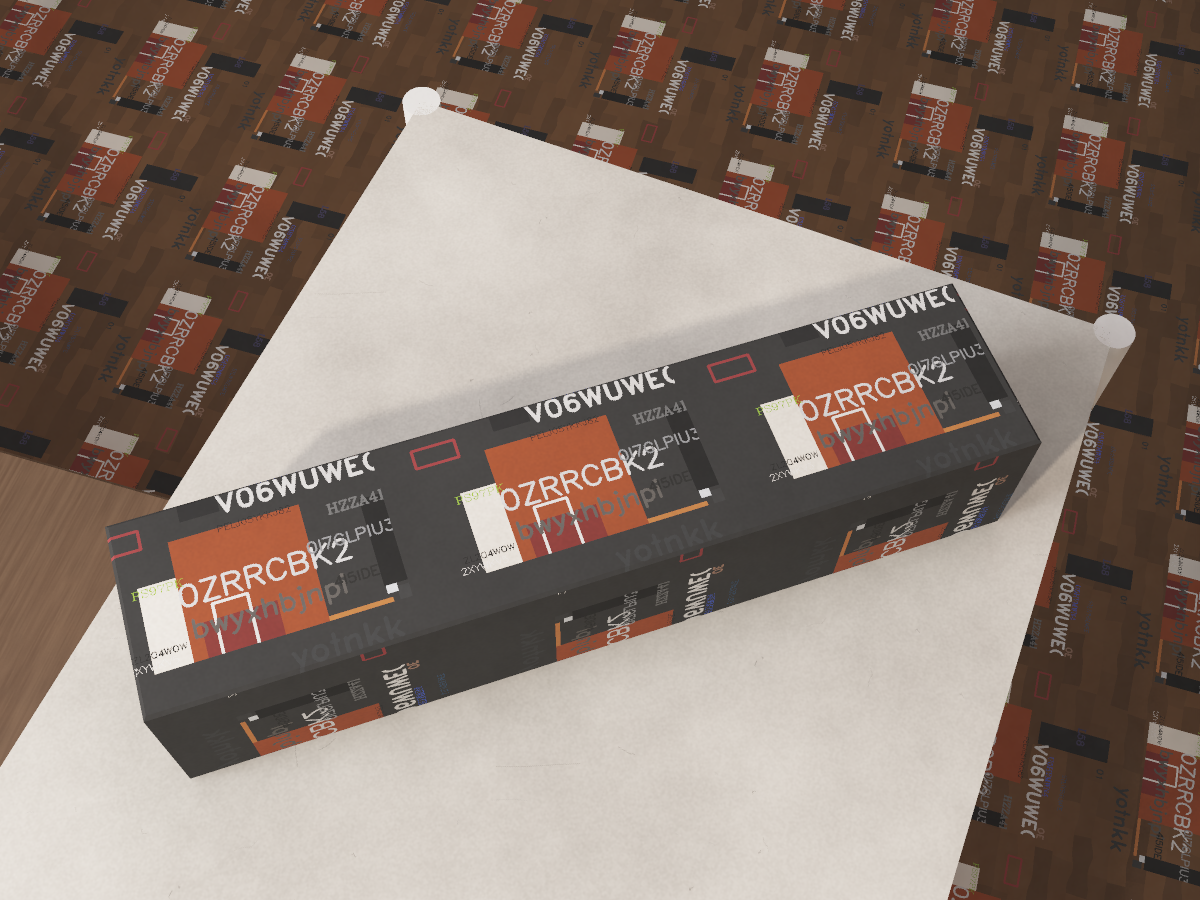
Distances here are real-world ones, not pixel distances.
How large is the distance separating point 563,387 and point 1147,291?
1.477 meters

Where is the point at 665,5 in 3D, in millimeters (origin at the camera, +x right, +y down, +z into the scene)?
(86, -581, 1898)

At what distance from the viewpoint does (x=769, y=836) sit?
312 mm

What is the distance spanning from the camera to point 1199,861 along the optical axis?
4.487 ft

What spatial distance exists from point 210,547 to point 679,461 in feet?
0.327

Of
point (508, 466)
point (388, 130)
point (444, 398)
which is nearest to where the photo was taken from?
point (508, 466)

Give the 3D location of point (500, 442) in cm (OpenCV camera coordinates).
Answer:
(-2.1, -0.2, 31.3)

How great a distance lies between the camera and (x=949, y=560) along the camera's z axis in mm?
344

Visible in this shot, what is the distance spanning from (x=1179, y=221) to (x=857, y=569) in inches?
61.33

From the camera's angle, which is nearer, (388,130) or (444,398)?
(444,398)

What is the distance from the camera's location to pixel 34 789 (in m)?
0.316

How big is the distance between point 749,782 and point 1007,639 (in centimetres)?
7.0

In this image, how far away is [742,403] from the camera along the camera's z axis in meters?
0.318

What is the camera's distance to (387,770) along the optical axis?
0.319m

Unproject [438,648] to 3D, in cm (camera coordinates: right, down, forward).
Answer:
(-3.3, 4.1, 30.1)

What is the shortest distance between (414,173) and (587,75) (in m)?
1.493

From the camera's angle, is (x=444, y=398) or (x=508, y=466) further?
(x=444, y=398)

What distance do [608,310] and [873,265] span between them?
0.072 m

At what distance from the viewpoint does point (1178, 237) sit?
5.654 ft

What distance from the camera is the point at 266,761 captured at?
31.9 cm

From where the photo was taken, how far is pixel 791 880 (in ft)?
1.010

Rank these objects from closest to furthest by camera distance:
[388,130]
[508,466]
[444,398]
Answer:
[508,466] → [444,398] → [388,130]
